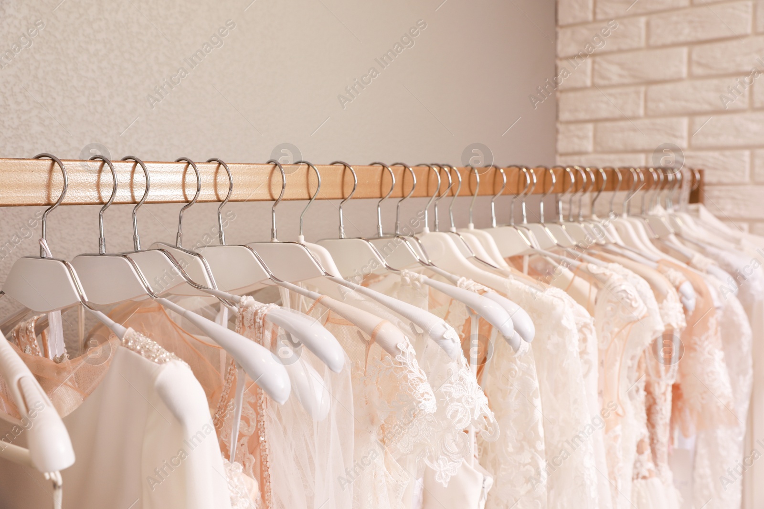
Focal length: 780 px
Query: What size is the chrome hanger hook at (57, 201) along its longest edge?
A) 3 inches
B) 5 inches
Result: A
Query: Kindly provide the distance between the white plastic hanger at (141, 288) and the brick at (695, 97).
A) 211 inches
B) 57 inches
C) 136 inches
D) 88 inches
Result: B
